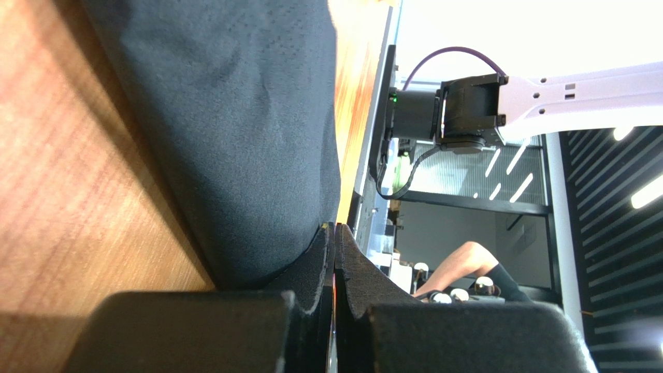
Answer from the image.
Query: I want to know how far the surface at (489, 325) is from the surface at (591, 322). (in meters)
Result: Approximately 4.25 m.
Query: What's the range from the camera to the surface at (243, 235)? (in meters)
Result: Approximately 0.08 m.
Query: From this vantage point, how far off is the surface at (622, 351)? (in meters)
Result: Approximately 2.87 m.
Query: Does the surface at (489, 325) fall at a range of less than 0.02 m from the camera? Return a boolean.
Result: False
